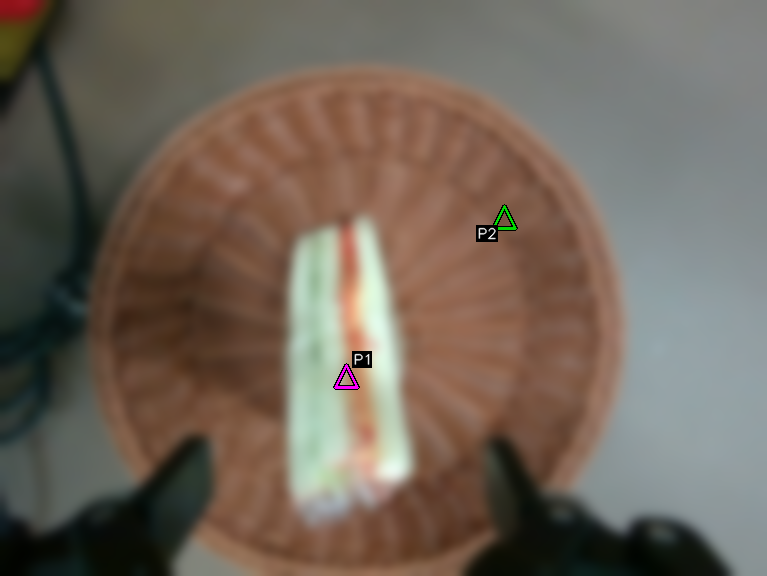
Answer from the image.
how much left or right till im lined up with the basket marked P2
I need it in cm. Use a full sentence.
The lateral move that lines the hand up with the basket marked P2 is 8.5 cm right.
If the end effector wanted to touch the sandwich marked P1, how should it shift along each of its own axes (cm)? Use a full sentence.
Using the gripper's own axes, the move from the fingertips to the sandwich marked P1 is 0.6 cm left, 0.7 cm up and 5.0 cm forward.
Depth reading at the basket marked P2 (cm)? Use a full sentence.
The camera depth at the basket marked P2 is 28.3 cm.
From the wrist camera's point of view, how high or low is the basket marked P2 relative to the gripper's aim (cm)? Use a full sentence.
According to the wrist camera, the basket marked P2 sits relative to the claw's center line at 7.8 cm up.
